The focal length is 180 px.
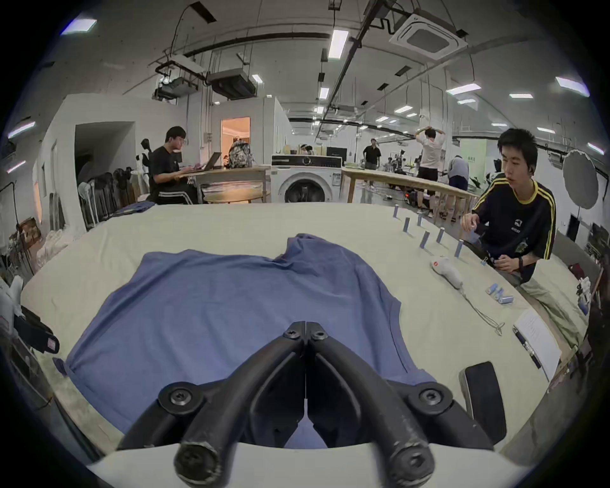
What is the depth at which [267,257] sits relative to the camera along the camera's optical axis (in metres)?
0.461

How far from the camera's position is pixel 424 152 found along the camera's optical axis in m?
2.653

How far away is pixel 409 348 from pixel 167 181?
208.1cm

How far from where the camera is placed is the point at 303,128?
22.360 feet

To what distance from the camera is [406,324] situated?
28.2cm

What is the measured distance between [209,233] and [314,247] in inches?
16.21

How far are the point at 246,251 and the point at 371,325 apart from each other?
15.14 inches

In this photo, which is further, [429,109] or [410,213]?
[429,109]

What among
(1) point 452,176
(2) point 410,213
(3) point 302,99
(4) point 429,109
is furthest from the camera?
(3) point 302,99

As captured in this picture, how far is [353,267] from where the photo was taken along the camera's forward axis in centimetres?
42.4

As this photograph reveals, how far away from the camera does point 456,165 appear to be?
2.477 meters

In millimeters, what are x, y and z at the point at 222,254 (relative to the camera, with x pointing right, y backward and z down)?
(-236, -482, 29)

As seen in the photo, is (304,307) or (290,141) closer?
(304,307)

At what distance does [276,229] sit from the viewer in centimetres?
65.2

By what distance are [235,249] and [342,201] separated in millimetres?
1240

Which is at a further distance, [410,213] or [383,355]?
[410,213]

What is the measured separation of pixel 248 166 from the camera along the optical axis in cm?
159.2

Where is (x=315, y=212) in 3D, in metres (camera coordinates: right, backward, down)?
(0.052, -0.857, -0.151)

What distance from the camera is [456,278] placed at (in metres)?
0.360

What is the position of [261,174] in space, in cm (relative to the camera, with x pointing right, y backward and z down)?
(-40.4, -156.7, -64.6)

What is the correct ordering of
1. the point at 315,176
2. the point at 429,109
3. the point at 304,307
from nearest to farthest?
the point at 304,307
the point at 315,176
the point at 429,109

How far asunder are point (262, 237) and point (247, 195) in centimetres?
137.7

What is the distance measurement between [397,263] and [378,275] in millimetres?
99
